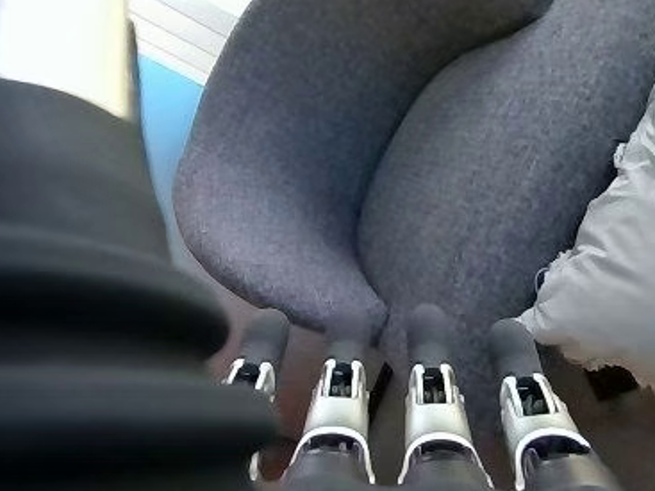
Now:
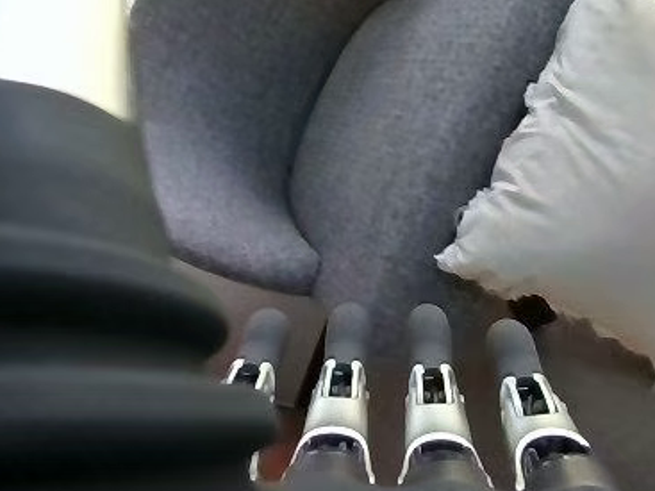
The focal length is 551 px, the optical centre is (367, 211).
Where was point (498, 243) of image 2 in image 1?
[584, 311]
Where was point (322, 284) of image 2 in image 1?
[389, 337]
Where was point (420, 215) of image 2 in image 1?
[498, 274]
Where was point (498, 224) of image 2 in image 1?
[584, 290]
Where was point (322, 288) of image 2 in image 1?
[389, 340]
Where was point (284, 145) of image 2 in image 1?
[353, 190]
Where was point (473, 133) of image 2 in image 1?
[557, 192]
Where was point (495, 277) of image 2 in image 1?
[578, 347]
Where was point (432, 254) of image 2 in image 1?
[510, 316]
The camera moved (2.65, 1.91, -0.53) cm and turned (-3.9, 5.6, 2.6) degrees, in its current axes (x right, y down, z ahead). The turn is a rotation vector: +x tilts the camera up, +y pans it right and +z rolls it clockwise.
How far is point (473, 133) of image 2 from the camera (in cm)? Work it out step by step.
Match in image 1: (557, 192)
Lens distortion: small
Without the rotation = (557, 192) rotated by (3.9, -5.6, -2.6) degrees = (497, 148)
Shift in x = 497 - 473 = 24 px
Pixels from centre = 497 - 367 = 130 px
Depth = (focal length * move right - pixels from centre * move ahead) / shift = (551 * 2.65 - 130 * (-0.53)) / 24 = (1460.15 - (-68.9)) / 24 = 1529.05 / 24 = 63.7 cm
